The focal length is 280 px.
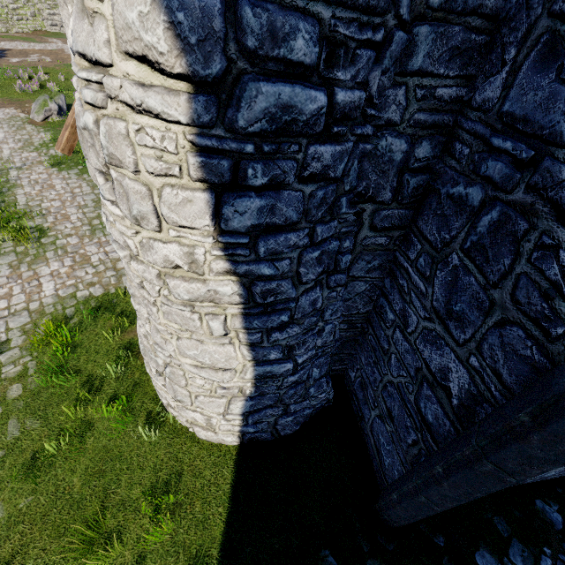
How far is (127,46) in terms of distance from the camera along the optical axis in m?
1.87

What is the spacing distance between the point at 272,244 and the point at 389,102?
1.71 m

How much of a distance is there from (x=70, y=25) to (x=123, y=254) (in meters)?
1.92

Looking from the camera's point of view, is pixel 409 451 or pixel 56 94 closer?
pixel 409 451

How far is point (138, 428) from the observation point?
5199 mm

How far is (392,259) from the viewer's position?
13.4 feet

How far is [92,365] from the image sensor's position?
19.7 ft

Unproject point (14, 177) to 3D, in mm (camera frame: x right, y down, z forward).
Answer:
(-11085, -4328, 11688)

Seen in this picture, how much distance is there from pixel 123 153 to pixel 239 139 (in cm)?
94

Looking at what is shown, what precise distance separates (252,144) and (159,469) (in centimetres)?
527

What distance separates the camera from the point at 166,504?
175 inches

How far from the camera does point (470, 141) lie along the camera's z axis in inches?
105

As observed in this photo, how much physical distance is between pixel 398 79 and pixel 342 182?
3.21ft

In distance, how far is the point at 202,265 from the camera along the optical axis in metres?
2.87

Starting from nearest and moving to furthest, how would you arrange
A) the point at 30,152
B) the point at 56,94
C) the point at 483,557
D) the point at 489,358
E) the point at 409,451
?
the point at 489,358 → the point at 409,451 → the point at 483,557 → the point at 30,152 → the point at 56,94

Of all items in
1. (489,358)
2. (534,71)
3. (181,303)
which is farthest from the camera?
(181,303)

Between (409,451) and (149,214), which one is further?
(409,451)

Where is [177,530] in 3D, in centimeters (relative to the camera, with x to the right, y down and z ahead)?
(-158, 371, 423)

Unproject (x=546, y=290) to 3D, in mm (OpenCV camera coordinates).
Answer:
(1933, 62, 2072)

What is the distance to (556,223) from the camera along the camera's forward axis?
78.1 inches

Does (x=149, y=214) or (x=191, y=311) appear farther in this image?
(x=191, y=311)

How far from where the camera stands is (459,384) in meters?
2.94

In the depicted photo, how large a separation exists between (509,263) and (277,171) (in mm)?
2086
